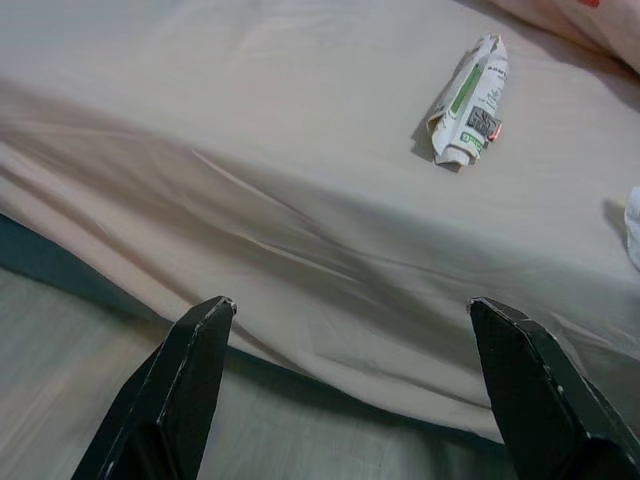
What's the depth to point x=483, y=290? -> approximately 10.1 in
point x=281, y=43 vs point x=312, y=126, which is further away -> point x=281, y=43
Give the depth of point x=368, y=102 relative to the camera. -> approximately 12.2 in
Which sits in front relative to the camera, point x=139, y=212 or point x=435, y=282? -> point x=435, y=282
